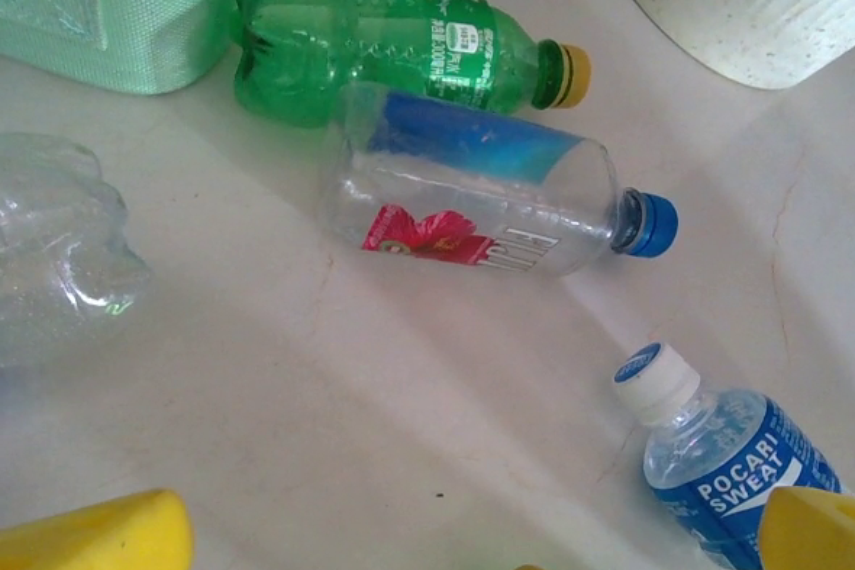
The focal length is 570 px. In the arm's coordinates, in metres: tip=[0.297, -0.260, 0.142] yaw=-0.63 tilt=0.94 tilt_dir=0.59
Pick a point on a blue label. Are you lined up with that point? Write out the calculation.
Blue label: pixel (719, 506)
Where the gripper would land if lowered vertically: (324, 540)
Gap right in the image ≈ 0.140 m
Gap up in the image ≈ 0.010 m
Image right, in the arm's axes = (cos(yaw), sin(yaw)) = (cos(-0.63), sin(-0.63)) = (0.808, -0.589)
Image up, in the arm's axes = (-sin(yaw), cos(yaw)) = (0.589, 0.808)
Move = gap right * image right + gap up * image up = 0.140 * (0.808, -0.589) + 0.010 * (0.589, 0.808) = (0.119, -0.074) m
Target = tip + move = (0.297, -0.260) + (0.119, -0.074) = (0.416, -0.334) m
Length of the move = sqrt(0.119^2 + (-0.074)^2) = 0.140 m
Lined up (within 0.02 m)? 0.140 >= 0.02, so no
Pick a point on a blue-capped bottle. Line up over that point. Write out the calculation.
Blue-capped bottle: pixel (722, 445)
Where the gripper would land if lowered vertically: (324, 540)
Gap right in the image ≈ 0.135 m
Gap up in the image ≈ 0.032 m
Image right, in the arm's axes = (cos(yaw), sin(yaw)) = (cos(-0.63), sin(-0.63)) = (0.808, -0.589)
Image up, in the arm's axes = (-sin(yaw), cos(yaw)) = (0.589, 0.808)
Move = gap right * image right + gap up * image up = 0.135 * (0.808, -0.589) + 0.032 * (0.589, 0.808) = (0.128, -0.054) m
Target = tip + move = (0.297, -0.260) + (0.128, -0.054) = (0.425, -0.314) m
Length of the move = sqrt(0.128^2 + (-0.054)^2) = 0.139 m
Lined up before the move (within 0.02 m)? 0.139 >= 0.02, so no
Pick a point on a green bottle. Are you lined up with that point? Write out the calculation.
Green bottle: pixel (313, 31)
Where the gripper would land if lowered vertically: (324, 540)
Gap right in the image ≈ -0.032 m
Gap up in the image ≈ 0.169 m
Image right, in the arm's axes = (cos(yaw), sin(yaw)) = (cos(-0.63), sin(-0.63)) = (0.808, -0.589)
Image up, in the arm's axes = (-sin(yaw), cos(yaw)) = (0.589, 0.808)
Move = gap right * image right + gap up * image up = -0.032 * (0.808, -0.589) + 0.169 * (0.589, 0.808) = (0.074, 0.155) m
Target = tip + move = (0.297, -0.260) + (0.074, 0.155) = (0.371, -0.105) m
Length of the move = sqrt(0.074^2 + 0.155^2) = 0.172 m
Lined up (within 0.02 m)? 0.172 >= 0.02, so no
